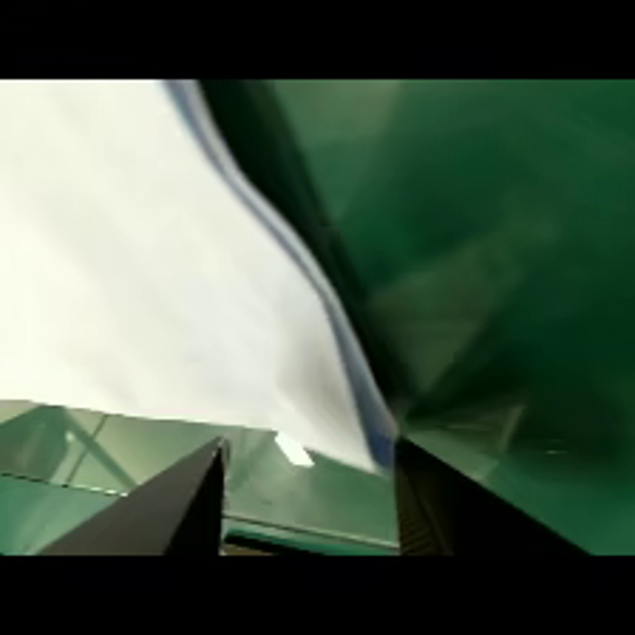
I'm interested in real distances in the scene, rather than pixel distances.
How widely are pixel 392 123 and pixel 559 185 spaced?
0.03 meters

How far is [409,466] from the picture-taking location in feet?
0.47

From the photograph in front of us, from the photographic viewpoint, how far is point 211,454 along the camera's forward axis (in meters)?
0.15

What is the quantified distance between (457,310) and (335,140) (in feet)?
0.14

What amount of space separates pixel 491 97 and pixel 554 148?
1.3 cm

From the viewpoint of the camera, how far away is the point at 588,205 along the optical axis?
0.349ft

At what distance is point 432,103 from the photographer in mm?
105

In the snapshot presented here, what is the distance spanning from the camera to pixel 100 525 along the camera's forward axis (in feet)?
0.38

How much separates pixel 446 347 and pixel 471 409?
2.0cm

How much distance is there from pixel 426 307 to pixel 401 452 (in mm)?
37

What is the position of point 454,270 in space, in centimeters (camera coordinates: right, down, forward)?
(3.5, -1.6, 12.6)

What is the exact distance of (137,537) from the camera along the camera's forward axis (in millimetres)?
112

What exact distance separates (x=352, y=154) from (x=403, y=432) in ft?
0.26

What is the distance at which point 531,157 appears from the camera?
0.10m

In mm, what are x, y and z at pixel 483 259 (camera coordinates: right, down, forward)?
(39, -17, 122)

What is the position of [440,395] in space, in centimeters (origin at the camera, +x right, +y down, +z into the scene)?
(3.9, 1.0, 15.3)

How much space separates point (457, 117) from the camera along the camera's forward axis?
0.10m

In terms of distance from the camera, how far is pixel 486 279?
0.12m
